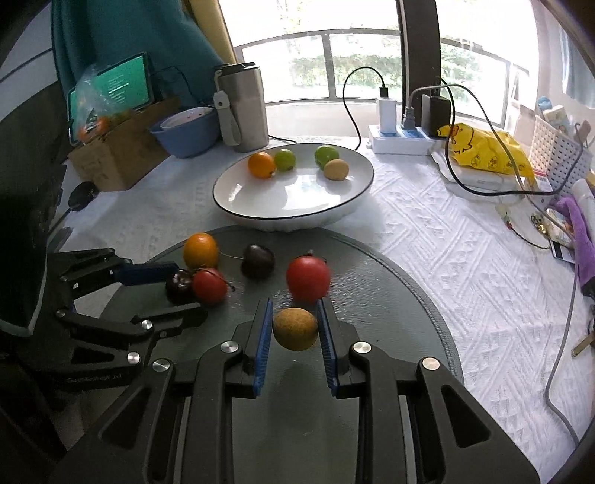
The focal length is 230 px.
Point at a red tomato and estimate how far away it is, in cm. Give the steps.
Pixel: (308, 273)
Opposite edges: (303, 301), (312, 255)
Size in the image = √((312 − 303)² + (301 − 255)²) = 47 px
Actual size ≈ 3.1 cm
Depth = focal length × actual size / size in the image = 230 × 3.1 / 47 = 15.2 cm
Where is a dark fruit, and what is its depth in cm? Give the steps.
Pixel: (259, 259)
Opposite edges: (255, 279), (261, 246)
Size in the image = √((261 − 255)² + (279 − 246)²) = 34 px
Actual size ≈ 2.6 cm
Depth = focal length × actual size / size in the image = 230 × 2.6 / 34 = 17.6 cm
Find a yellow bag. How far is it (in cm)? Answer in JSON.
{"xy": [476, 148], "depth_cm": 19.5}
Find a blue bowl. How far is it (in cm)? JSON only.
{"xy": [186, 140], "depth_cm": 36.8}
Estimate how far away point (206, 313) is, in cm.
15.0
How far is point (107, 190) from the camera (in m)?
0.390
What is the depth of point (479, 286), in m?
0.136
